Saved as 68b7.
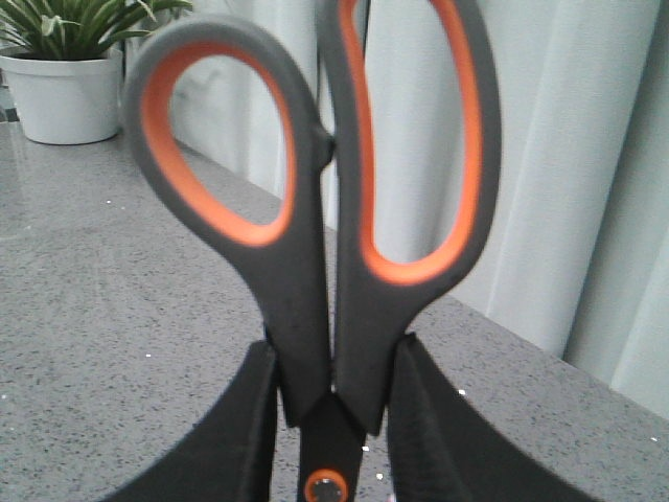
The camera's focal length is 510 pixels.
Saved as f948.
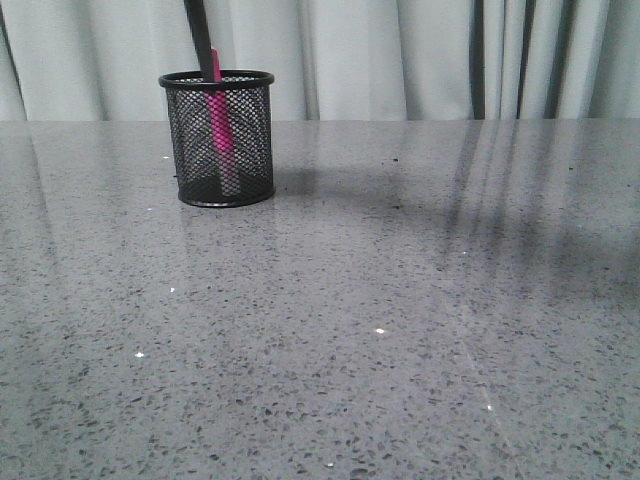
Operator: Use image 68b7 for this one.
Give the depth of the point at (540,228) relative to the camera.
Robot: 41.0 cm
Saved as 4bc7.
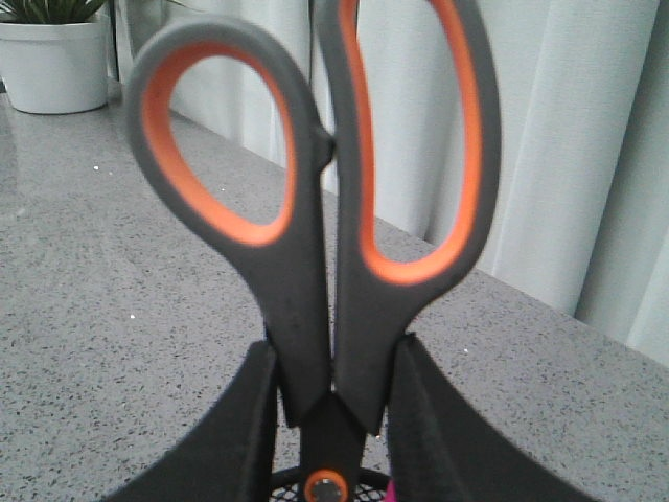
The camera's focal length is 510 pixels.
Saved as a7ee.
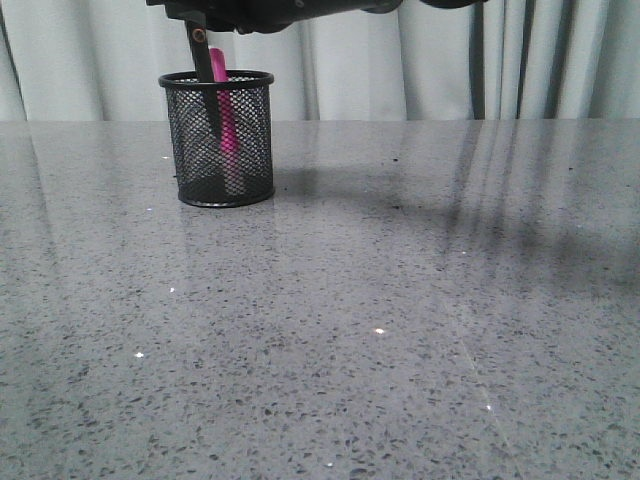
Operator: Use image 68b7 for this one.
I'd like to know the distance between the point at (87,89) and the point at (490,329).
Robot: 68.3 cm
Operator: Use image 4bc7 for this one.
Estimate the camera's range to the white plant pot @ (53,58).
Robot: 73.7 cm
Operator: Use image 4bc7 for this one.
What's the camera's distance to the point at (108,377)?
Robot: 31.6 cm
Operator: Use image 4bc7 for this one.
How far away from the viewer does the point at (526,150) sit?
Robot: 38.6 cm
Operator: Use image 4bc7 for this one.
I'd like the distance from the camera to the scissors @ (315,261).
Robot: 10.3 cm
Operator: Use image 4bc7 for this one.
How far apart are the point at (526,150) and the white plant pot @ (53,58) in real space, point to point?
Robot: 67.8 cm
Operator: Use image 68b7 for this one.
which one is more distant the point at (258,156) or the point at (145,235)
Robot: the point at (258,156)
